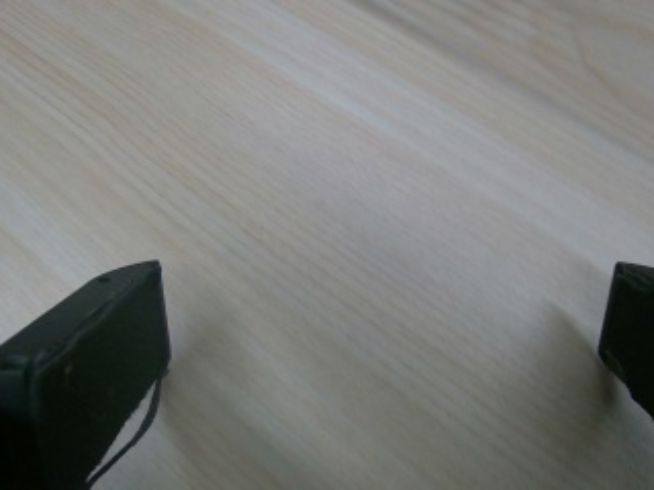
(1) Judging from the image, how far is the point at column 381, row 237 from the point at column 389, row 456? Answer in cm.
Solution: Roughly 5.0 centimetres in a straight line.
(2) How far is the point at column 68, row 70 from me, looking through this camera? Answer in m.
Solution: It's about 0.138 metres away.
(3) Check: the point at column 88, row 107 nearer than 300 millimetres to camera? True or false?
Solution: true
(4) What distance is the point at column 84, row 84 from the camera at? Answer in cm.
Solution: The depth is 13.5 centimetres.
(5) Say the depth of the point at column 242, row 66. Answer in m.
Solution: Looks like 0.136 metres.
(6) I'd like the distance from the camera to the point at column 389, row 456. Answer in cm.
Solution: Depth: 9.2 centimetres.
